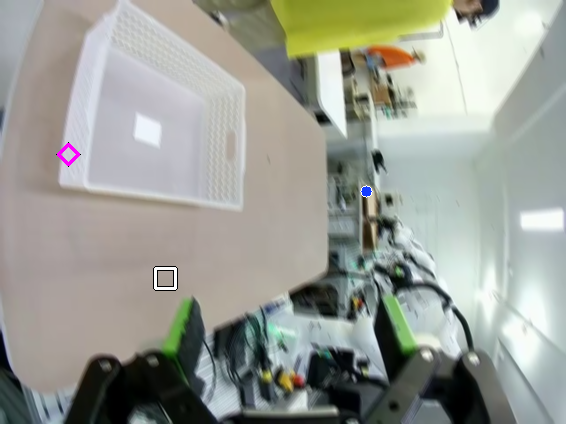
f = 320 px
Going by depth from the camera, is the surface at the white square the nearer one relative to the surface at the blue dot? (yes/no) Yes
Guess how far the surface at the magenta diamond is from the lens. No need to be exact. 0.3 meters
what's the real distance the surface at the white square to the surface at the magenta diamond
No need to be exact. 0.2 meters
